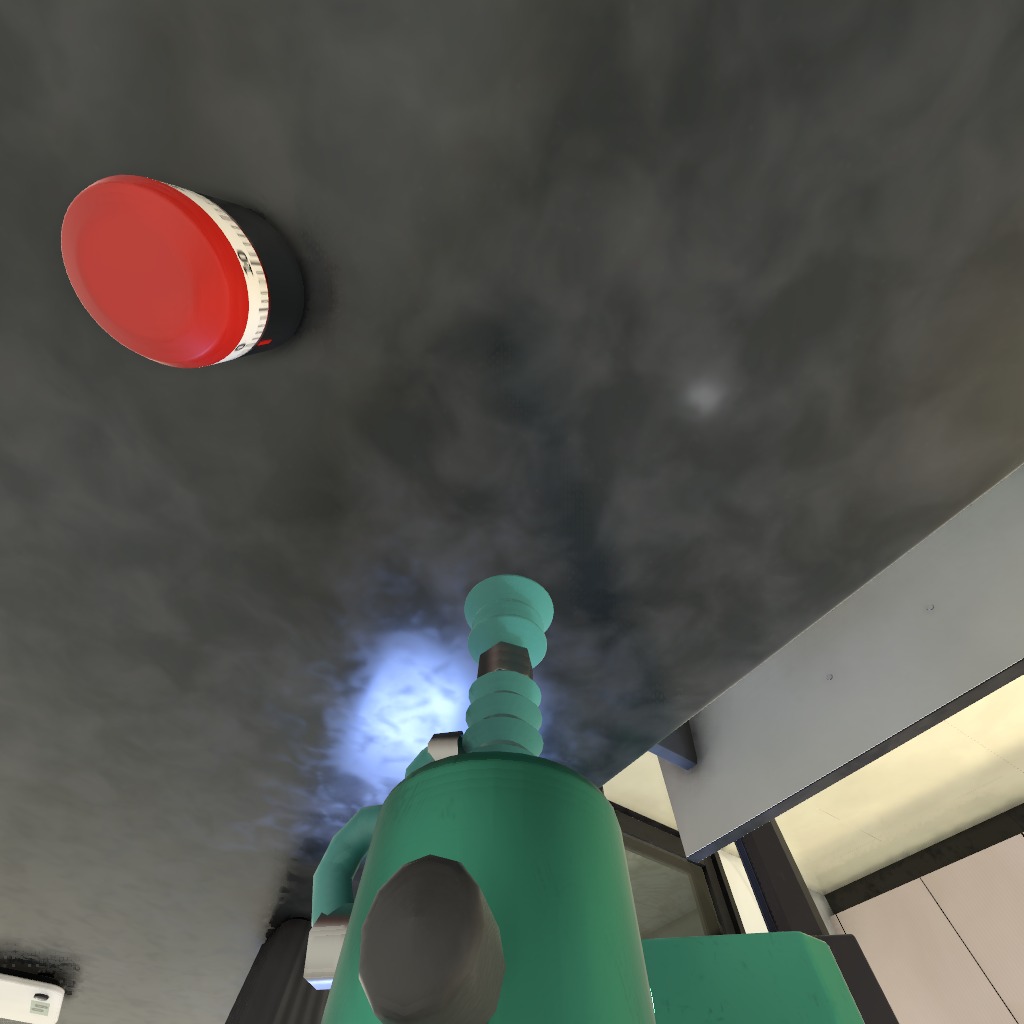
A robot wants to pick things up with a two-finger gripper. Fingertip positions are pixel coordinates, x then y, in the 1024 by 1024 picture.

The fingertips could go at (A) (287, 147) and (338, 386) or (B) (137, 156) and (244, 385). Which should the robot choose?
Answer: B

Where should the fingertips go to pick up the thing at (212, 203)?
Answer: [[164, 153], [229, 385]]

